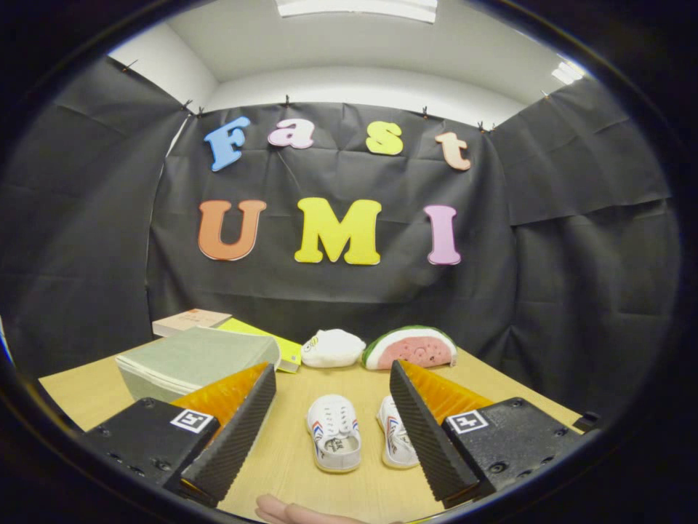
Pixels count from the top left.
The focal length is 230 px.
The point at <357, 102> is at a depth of 1023 mm.
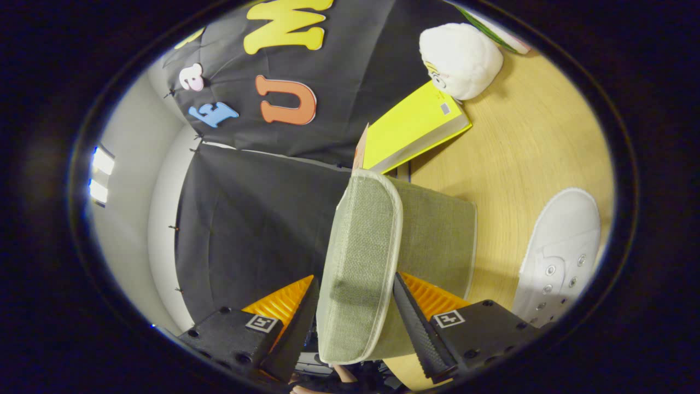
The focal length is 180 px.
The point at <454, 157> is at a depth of 291 mm.
